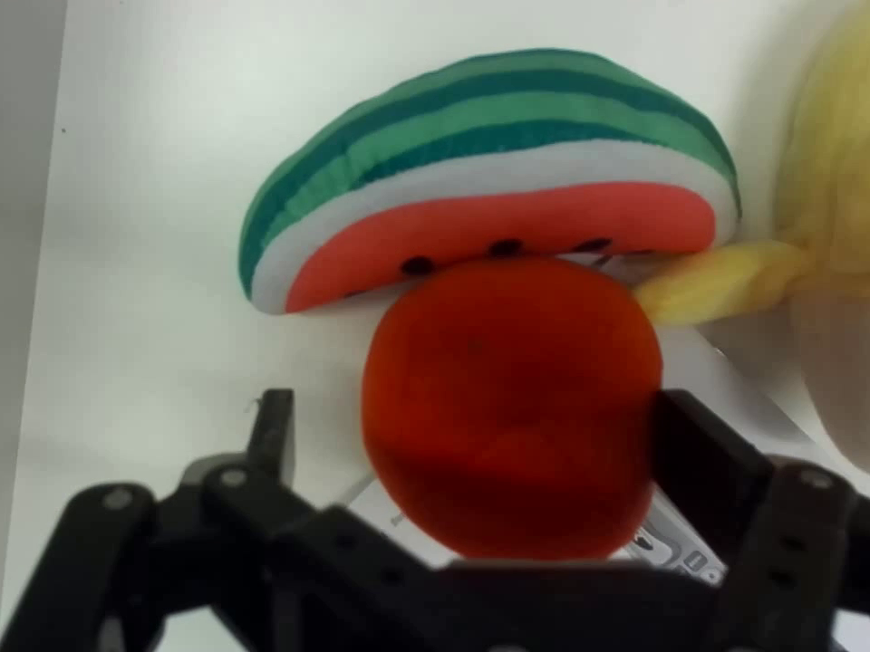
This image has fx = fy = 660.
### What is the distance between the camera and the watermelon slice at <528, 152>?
15 cm.

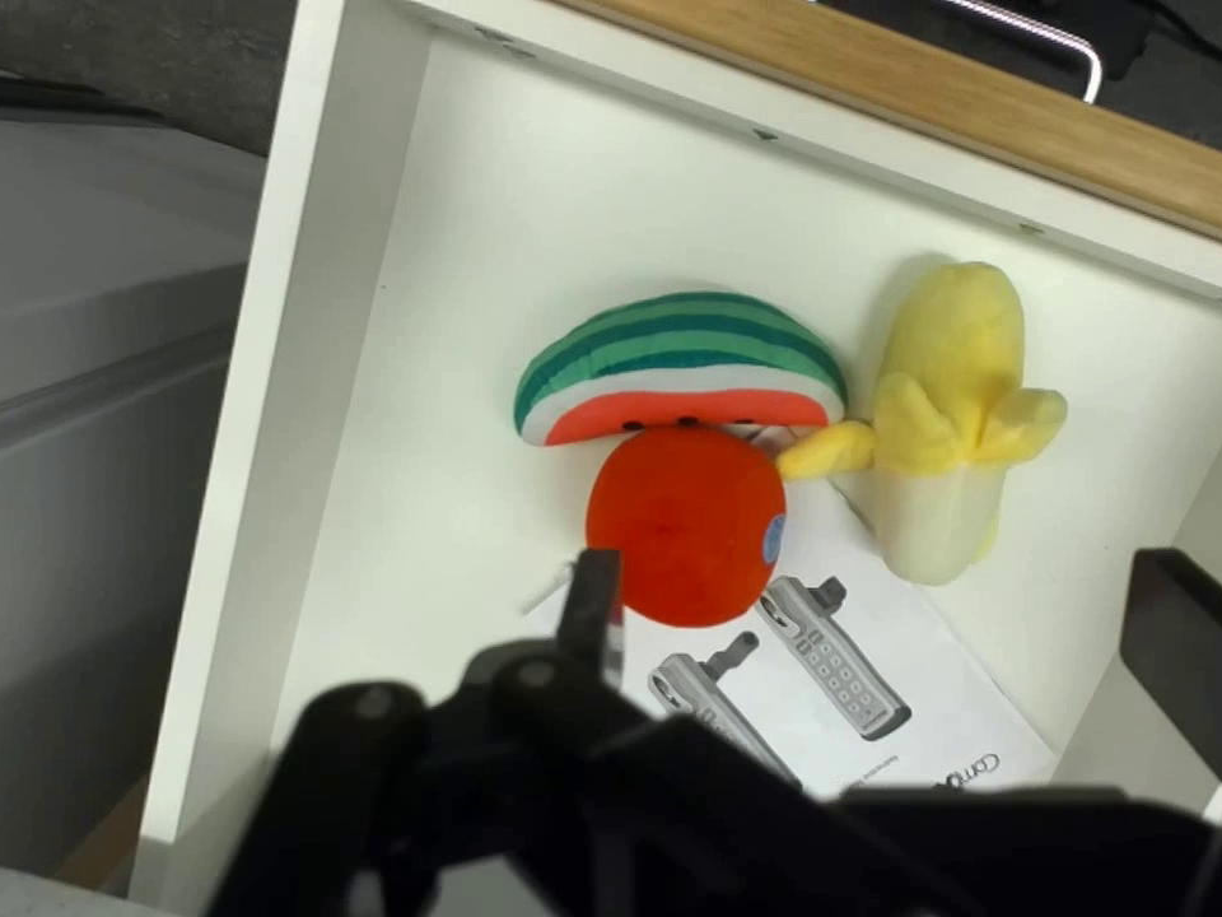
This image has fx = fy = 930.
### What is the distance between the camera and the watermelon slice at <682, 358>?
35 cm.

